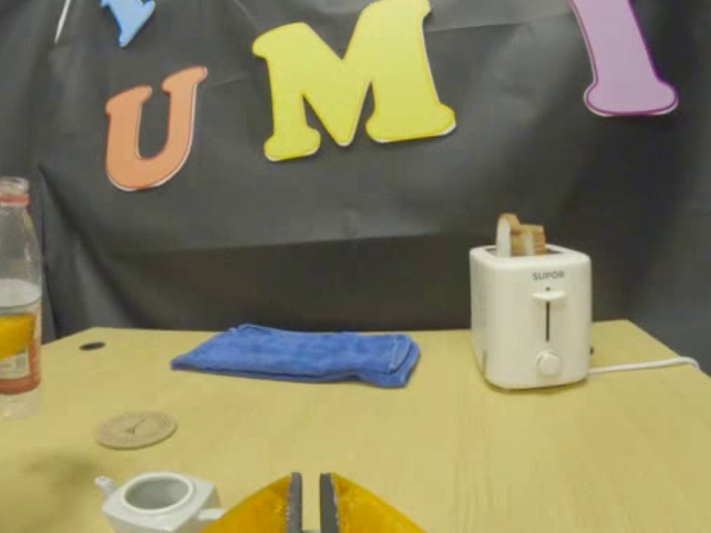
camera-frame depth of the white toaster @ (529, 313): 429 mm
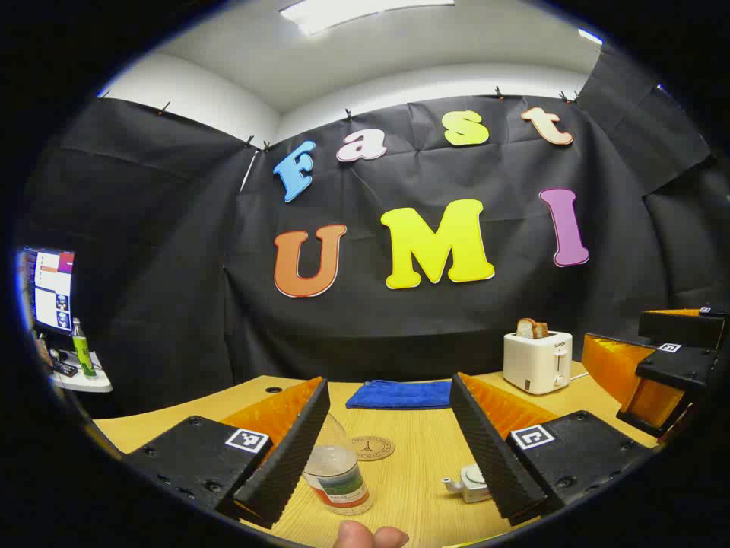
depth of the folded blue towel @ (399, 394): 515 mm
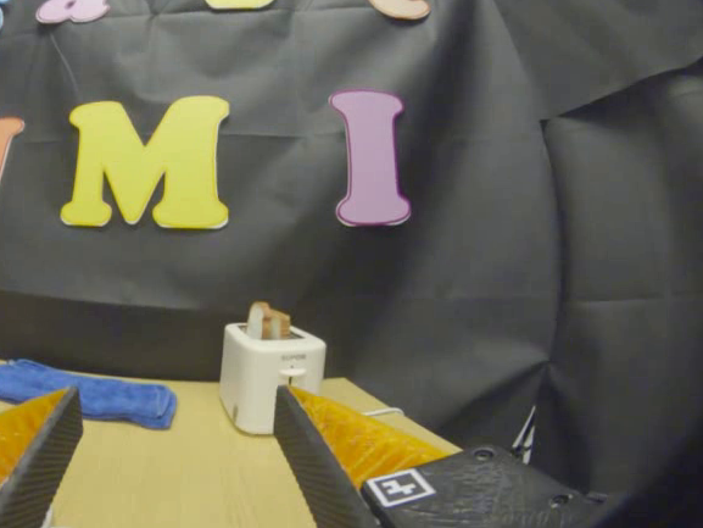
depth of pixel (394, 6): 783 mm
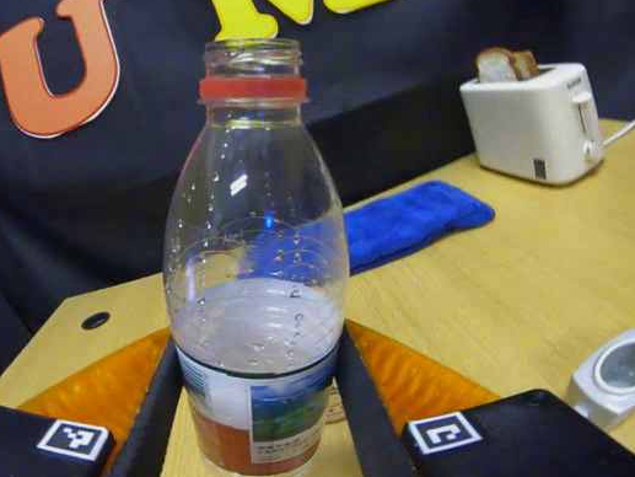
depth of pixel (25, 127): 534 mm
